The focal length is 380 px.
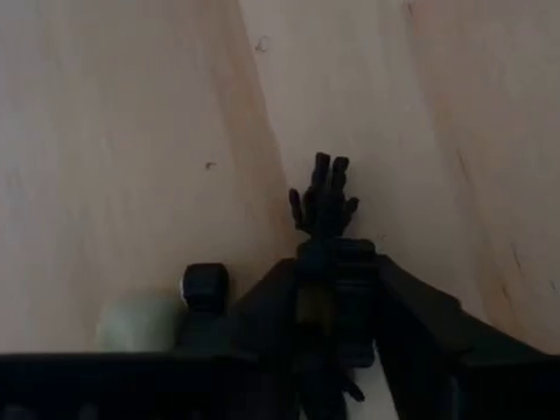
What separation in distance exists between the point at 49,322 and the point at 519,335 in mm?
135

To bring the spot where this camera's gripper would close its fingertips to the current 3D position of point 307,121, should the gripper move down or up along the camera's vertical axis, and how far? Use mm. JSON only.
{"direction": "up", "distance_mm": 45}

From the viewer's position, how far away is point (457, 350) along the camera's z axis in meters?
0.059

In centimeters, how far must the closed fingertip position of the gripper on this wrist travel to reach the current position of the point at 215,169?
4.8

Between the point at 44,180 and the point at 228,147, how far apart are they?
56 mm

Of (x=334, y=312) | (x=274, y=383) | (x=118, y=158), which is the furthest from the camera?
(x=118, y=158)

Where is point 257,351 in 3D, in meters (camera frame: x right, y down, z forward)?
(-0.003, 0.022, 0.058)

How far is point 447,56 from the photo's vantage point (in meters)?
0.103

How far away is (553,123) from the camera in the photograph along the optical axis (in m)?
0.100

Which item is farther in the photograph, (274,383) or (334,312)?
(334,312)

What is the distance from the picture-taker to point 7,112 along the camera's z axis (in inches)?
4.64

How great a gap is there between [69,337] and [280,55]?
0.337 feet

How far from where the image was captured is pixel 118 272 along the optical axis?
11.3 centimetres

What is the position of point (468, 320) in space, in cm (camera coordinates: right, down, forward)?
(3.5, 2.0, 6.7)

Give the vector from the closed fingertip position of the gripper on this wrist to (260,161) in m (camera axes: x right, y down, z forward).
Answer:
(-0.023, -0.034, 0.000)

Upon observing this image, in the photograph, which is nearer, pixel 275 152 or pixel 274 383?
pixel 274 383

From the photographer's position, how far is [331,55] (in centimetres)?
10.7

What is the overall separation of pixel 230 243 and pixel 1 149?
74 millimetres

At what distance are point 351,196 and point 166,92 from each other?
0.062 meters

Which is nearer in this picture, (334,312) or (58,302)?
(334,312)

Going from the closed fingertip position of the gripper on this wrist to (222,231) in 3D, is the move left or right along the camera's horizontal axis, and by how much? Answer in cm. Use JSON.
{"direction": "left", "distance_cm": 3.4}

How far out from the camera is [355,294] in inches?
3.59

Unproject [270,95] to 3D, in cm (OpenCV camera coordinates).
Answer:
(-0.3, -3.3, 10.9)

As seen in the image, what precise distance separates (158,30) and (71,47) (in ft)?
0.087

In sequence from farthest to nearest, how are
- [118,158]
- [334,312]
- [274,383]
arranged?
[118,158] > [334,312] > [274,383]

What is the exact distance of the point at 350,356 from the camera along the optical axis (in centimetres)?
9.3

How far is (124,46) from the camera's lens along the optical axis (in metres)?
0.114
